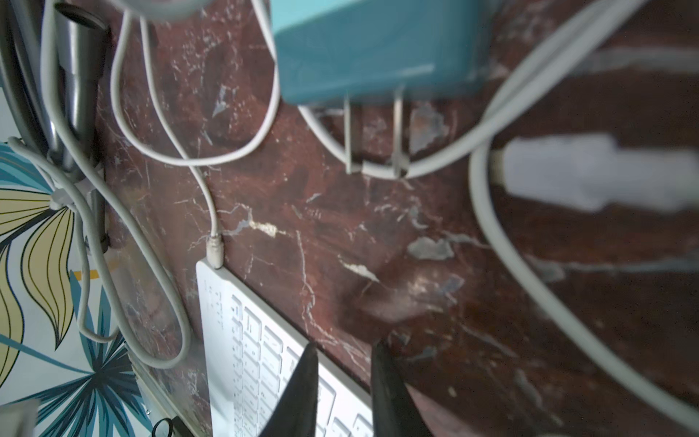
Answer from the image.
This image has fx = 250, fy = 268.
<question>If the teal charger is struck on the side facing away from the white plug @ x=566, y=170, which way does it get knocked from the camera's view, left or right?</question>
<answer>right</answer>
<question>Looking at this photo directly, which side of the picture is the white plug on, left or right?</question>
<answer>right</answer>
